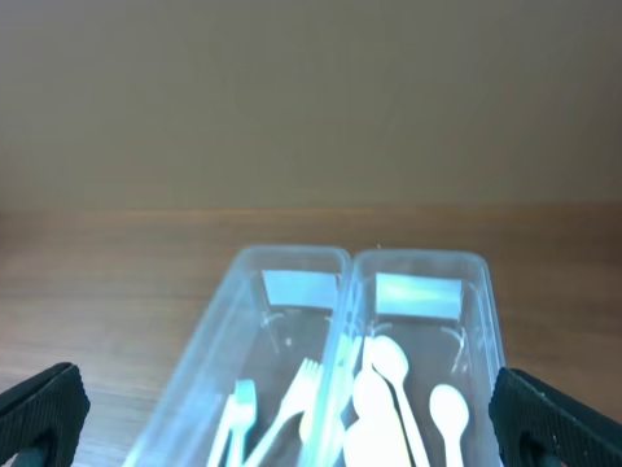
camera-to-surface at (x=306, y=395) distance - 43.2 cm
the surface at (x=620, y=87) depth - 53.1 cm
nearer of the surface at (x=449, y=295) and the surface at (x=574, y=78) - the surface at (x=449, y=295)
camera-to-surface at (x=595, y=352) distance - 43.7 cm
less depth (the surface at (x=49, y=107) vs the surface at (x=336, y=261)) - the surface at (x=336, y=261)
